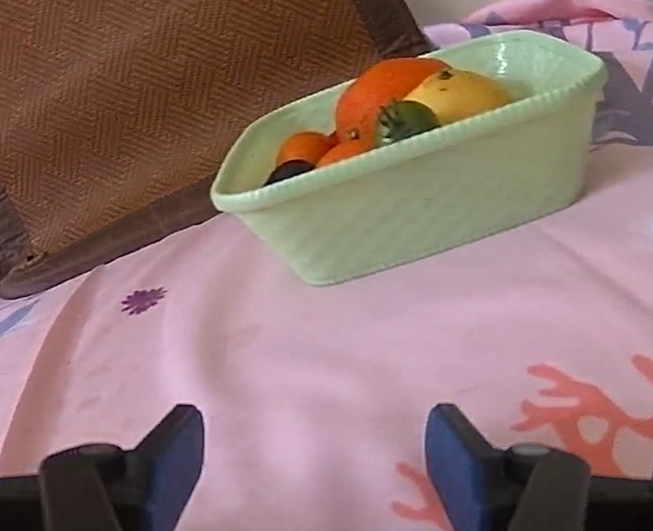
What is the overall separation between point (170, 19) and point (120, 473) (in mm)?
454

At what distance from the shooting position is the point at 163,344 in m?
0.302

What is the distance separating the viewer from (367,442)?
199mm

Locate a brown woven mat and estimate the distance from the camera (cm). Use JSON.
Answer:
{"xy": [134, 33], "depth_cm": 48.7}

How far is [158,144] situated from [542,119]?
0.356m

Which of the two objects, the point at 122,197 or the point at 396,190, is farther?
the point at 122,197

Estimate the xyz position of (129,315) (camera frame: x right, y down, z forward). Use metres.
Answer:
(-0.102, 0.026, 0.346)

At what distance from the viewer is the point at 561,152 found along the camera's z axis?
10.20 inches

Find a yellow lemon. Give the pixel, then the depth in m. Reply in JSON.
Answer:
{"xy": [461, 93], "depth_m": 0.277}

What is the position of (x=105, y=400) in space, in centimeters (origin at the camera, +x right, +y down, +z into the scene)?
(-9.3, 5.7, 27.6)

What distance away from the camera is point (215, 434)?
0.229 meters

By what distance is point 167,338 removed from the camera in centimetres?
30.5

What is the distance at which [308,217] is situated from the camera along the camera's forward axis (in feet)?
0.881

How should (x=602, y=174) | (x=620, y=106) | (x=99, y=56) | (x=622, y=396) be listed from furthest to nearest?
(x=99, y=56) → (x=620, y=106) → (x=602, y=174) → (x=622, y=396)

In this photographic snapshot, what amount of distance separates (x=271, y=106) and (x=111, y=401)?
312mm

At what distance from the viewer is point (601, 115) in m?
0.343

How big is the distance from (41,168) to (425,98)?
367 mm

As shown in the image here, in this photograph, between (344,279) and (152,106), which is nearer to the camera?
(344,279)

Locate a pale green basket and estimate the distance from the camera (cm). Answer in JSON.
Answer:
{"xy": [419, 210], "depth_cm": 26.9}

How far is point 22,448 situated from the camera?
26.0 centimetres
